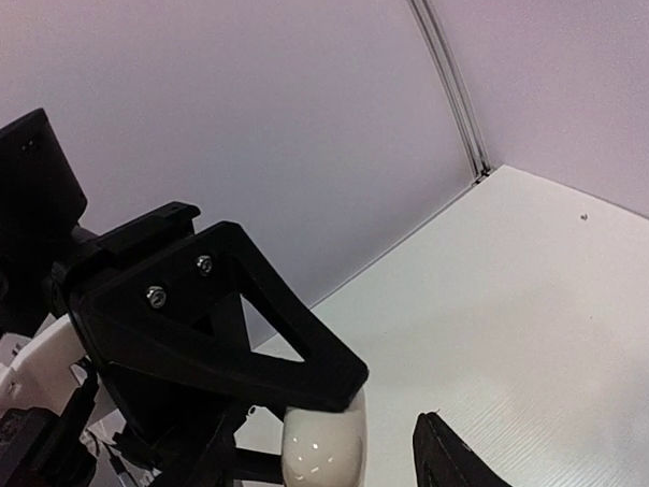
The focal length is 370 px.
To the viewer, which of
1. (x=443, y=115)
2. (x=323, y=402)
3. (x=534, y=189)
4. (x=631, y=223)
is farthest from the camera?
(x=443, y=115)

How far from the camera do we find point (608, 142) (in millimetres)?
405

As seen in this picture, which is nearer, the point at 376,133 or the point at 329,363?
the point at 329,363

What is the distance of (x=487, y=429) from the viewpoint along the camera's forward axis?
341mm

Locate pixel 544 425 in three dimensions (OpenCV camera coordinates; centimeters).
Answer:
(23.4, 19.2, 30.8)

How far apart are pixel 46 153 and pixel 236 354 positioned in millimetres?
138

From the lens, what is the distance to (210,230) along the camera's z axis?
122 millimetres

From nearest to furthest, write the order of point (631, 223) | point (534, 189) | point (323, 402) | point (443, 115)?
point (323, 402) → point (631, 223) → point (534, 189) → point (443, 115)

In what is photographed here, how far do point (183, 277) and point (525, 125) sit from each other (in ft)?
2.069

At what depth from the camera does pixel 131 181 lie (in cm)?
50.4

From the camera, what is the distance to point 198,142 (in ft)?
1.719

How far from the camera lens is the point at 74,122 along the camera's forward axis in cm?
43.5

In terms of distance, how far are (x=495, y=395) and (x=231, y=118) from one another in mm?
526

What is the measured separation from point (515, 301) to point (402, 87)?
0.415 m

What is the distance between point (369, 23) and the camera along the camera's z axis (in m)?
0.546

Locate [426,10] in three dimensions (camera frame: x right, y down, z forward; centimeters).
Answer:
(18.3, -41.8, 54.9)

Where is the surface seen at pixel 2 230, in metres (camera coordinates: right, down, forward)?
(-0.156, -0.007, 0.130)

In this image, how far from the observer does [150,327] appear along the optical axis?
0.090 metres

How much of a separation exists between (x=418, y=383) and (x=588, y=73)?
1.551ft

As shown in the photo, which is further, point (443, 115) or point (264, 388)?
point (443, 115)

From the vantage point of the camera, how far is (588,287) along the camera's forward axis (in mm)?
394

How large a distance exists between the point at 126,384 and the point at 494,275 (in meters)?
0.501

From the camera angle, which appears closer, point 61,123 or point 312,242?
point 61,123
